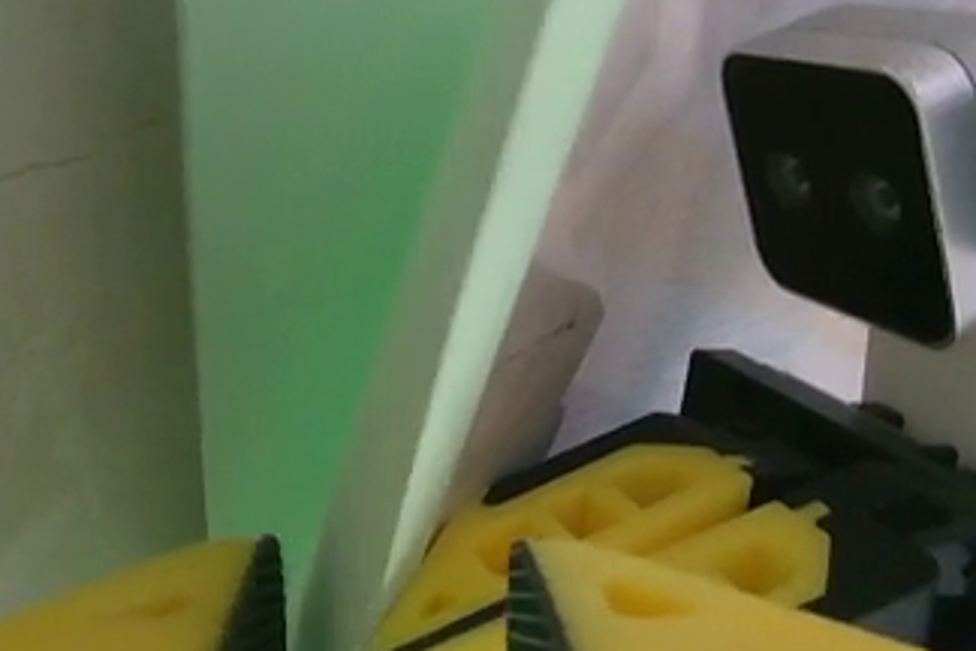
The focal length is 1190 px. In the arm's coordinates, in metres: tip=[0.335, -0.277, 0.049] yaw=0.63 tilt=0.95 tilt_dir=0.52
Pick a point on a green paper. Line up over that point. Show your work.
Green paper: at (390, 55)
Spot straight below the gripper: (124, 440)
Error right in the image ≈ 0.038 m
Error up in the image ≈ 0.024 m
Image right, in the arm's axes = (cos(yaw), sin(yaw)) = (cos(0.63), sin(0.63)) = (0.808, 0.589)
Image up, in the arm's axes = (-sin(yaw), cos(yaw)) = (-0.589, 0.808)
Move = error right × image right + error up × image up = 0.038 × (0.808, 0.589) + 0.024 × (-0.589, 0.808) = (0.017, 0.042) m
Target = tip + move = (0.335, -0.277) + (0.017, 0.042) = (0.352, -0.235) m
Distance to move = √(0.017² + 0.042²) = 0.045 m
Lined up before the move (within 0.02 m)? 0.045 ≥ 0.02, so no
